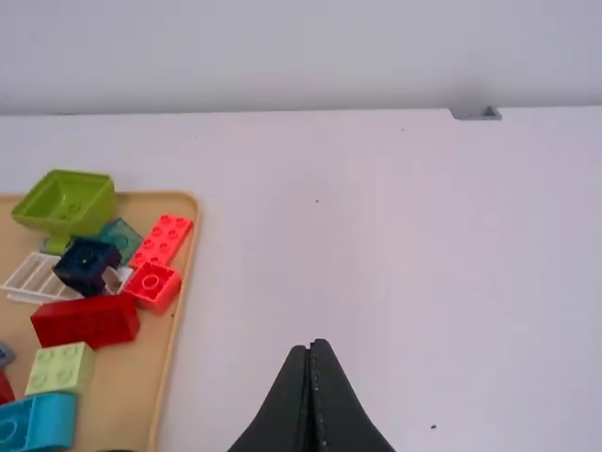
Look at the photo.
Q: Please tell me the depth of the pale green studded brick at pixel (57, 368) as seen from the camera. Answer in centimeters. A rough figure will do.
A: The depth is 25 cm.
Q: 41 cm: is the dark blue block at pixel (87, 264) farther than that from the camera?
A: No
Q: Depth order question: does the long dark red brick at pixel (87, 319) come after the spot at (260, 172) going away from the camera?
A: No
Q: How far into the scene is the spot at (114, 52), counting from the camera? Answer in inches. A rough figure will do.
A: It's about 18 in away.
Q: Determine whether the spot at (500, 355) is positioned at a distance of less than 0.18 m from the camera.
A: No
